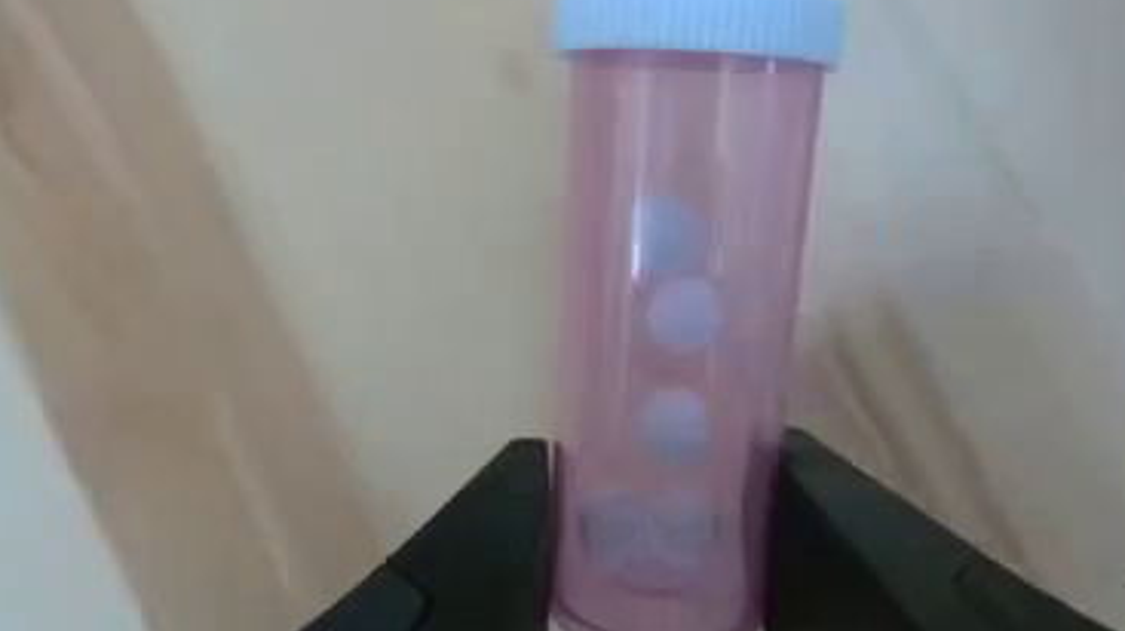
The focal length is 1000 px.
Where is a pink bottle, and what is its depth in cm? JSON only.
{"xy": [700, 47], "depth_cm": 8.2}
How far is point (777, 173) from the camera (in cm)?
8.8
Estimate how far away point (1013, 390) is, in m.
0.12
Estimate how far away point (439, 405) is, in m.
0.14
